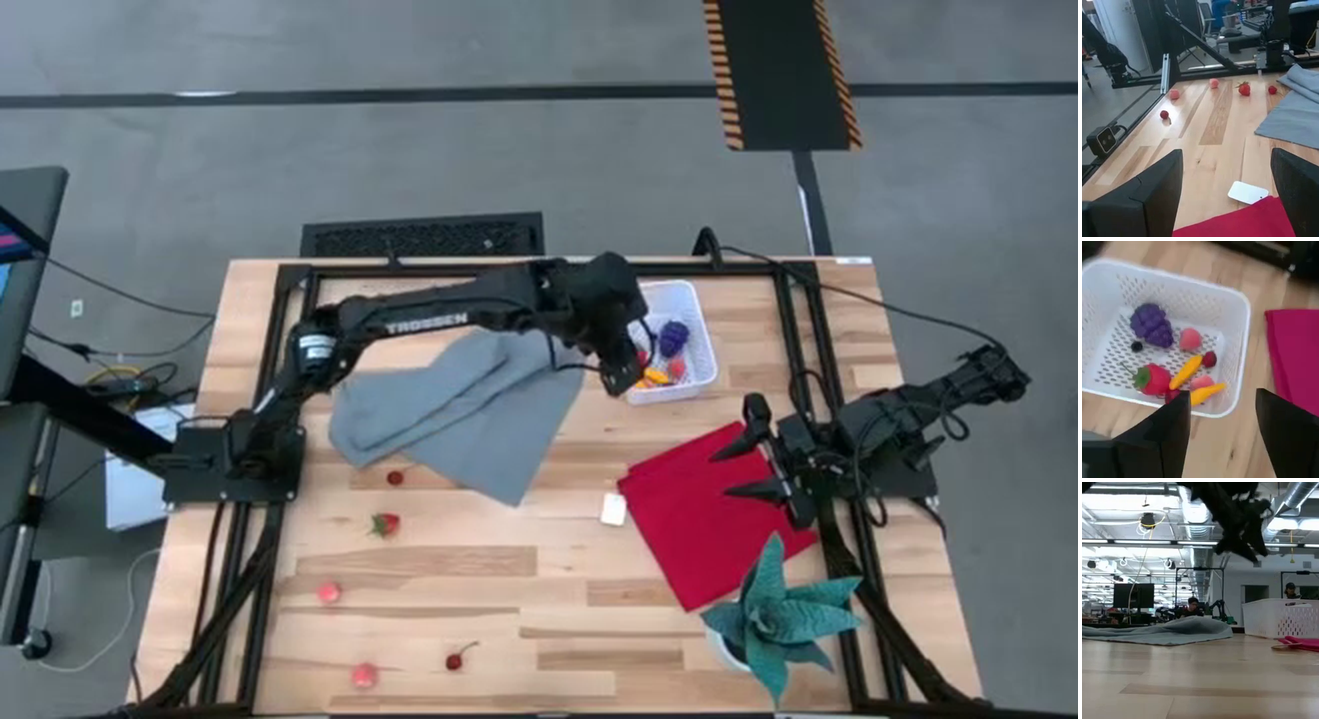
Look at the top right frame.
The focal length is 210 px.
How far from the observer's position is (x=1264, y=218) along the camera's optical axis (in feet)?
0.810

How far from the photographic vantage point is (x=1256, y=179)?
31.4 cm

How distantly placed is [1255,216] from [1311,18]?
41.67 inches

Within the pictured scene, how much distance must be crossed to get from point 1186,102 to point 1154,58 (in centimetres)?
356.1

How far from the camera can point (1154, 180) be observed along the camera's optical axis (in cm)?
7.1

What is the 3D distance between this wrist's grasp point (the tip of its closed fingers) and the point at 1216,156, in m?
0.275

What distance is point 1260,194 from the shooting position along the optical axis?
0.285 m

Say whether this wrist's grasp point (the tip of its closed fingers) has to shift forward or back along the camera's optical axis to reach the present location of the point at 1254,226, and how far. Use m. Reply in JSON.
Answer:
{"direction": "forward", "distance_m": 0.132}

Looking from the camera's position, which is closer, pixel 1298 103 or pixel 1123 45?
pixel 1298 103

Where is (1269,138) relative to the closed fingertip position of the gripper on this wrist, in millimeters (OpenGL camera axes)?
(116, -19, -287)

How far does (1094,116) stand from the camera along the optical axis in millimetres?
2926

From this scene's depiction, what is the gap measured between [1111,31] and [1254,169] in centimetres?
405.7

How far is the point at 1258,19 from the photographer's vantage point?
1.366 metres

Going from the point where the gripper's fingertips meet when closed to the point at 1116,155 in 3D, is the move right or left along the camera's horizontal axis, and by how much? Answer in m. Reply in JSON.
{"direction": "left", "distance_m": 0.187}

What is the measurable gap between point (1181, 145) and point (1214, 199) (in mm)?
159

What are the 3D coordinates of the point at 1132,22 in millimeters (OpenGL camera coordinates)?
(-1190, 1702, -3791)

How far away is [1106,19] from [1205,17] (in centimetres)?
194.6

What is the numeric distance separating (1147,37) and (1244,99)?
3508 mm

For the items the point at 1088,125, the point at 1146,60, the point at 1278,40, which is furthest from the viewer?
the point at 1146,60

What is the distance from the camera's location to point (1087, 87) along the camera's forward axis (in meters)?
4.367

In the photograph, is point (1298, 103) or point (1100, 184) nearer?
point (1100, 184)

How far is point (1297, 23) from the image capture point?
1.017 m

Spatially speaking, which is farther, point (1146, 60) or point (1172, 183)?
point (1146, 60)

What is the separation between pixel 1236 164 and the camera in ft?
1.147

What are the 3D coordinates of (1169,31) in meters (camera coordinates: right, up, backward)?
(-0.104, 0.296, -0.727)

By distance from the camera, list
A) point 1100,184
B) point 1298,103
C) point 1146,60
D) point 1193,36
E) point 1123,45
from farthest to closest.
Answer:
point 1146,60 > point 1123,45 > point 1193,36 > point 1298,103 > point 1100,184

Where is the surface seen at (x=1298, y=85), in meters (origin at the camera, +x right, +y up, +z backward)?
(0.258, 0.087, -0.553)
